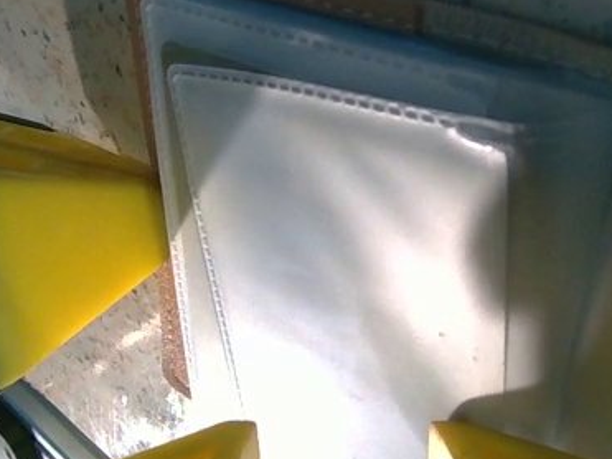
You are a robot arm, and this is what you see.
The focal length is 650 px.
How far does the spot at pixel 291,53 lie from the point of view of this shot? In inches, please. A rough figure will do. Leave out the unit.
Answer:
3
how far apart the spot at pixel 98,207 and the spot at pixel 609,154
In inches, please. A rough figure will do. Leave out the unit.
Answer:
3
Would you say the spot at pixel 540,279 or the spot at pixel 380,370 is farther from the camera?
Answer:
spot at pixel 380,370
What's the distance to the spot at pixel 345,14 from the camera position? In inches, please. A rough figure will do. Leave out the unit.
Answer:
3
Give the 3D distance separating the spot at pixel 380,370 and the spot at pixel 345,14. In inches, please. A rough figure will do. Leave out the unit.
Answer:
2
distance camera the spot at pixel 98,207
In inches, please. A rough figure will do. Leave out the unit.
Answer:
4
